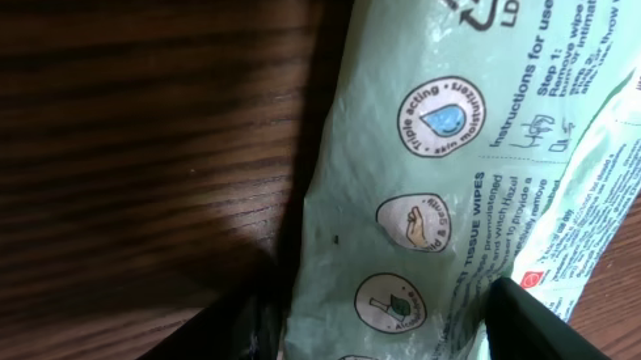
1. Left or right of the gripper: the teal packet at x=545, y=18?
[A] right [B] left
A
